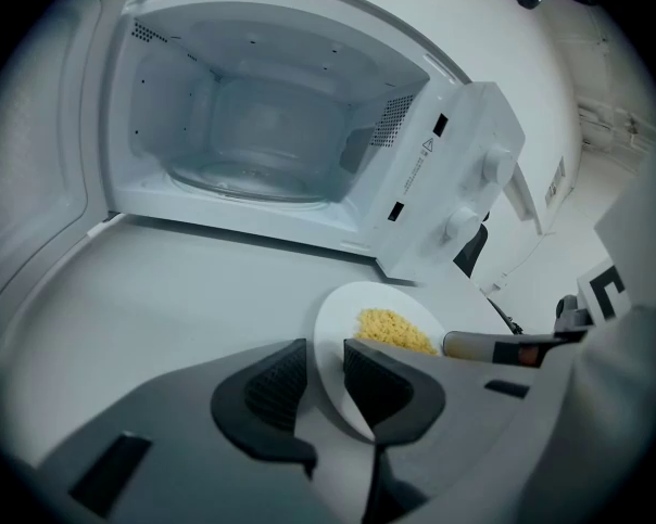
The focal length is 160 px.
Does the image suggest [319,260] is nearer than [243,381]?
No

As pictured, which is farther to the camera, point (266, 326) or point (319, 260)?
point (319, 260)

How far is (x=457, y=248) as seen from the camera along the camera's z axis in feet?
0.592

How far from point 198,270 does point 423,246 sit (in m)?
0.224

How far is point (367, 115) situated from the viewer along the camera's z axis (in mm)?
196

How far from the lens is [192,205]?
12.5cm

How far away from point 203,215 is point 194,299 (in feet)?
0.274

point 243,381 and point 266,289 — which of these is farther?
point 266,289

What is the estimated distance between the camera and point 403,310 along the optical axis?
6.31 inches

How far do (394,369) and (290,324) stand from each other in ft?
0.265

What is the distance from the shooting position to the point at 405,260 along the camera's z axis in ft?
0.578

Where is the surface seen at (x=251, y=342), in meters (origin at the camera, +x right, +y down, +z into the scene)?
(-0.051, 0.054, 0.098)

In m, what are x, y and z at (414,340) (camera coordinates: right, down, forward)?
(0.085, 0.077, 0.142)

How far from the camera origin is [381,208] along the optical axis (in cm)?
16.5

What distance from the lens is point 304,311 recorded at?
133 millimetres

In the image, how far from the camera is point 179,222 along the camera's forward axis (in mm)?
154

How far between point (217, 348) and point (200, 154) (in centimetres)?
35.7
